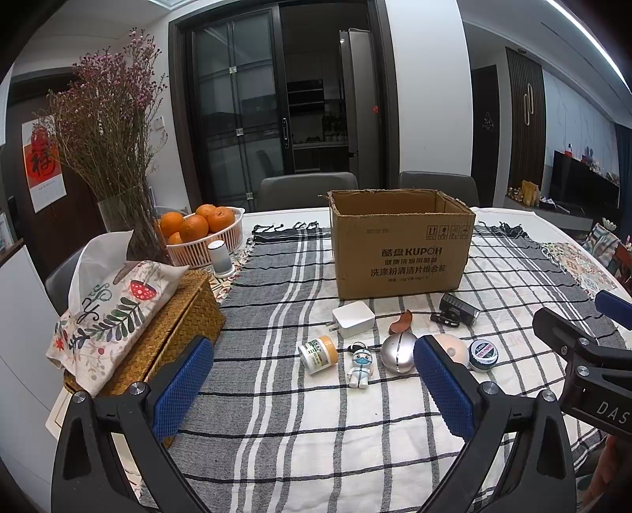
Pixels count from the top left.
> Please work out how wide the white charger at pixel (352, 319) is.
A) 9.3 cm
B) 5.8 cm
B
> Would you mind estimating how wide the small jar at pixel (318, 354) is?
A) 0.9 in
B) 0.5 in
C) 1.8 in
C
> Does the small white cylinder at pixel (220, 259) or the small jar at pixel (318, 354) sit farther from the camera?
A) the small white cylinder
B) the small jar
A
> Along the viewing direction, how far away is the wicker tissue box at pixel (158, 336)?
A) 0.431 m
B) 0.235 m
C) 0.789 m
B
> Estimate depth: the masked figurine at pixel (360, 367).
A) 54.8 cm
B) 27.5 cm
B
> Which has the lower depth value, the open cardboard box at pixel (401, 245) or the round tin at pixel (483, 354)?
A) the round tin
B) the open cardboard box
A
